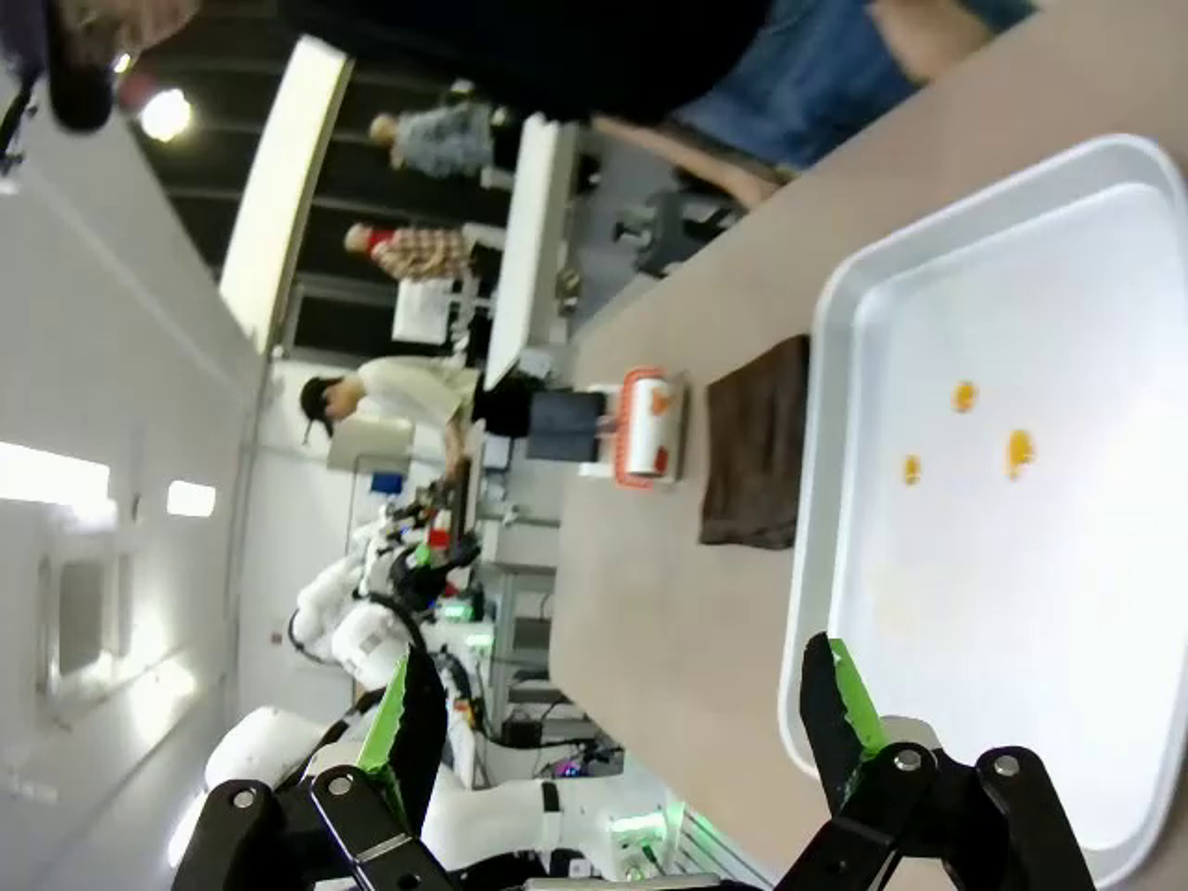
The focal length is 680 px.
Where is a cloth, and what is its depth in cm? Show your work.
Location: (756, 403)
Edges: (749, 544), (759, 356)
Size in pixels = √((759 − 749)² + (544 − 356)²) = 188 px
True size ≈ 16.7 cm
Distance = focal length × true size / size in pixels = 680 × 16.7 / 188 = 60.4 cm
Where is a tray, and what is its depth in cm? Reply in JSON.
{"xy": [1005, 598], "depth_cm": 31.1}
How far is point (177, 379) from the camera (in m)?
3.59
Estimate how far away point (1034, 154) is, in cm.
31.0
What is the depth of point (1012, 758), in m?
0.08
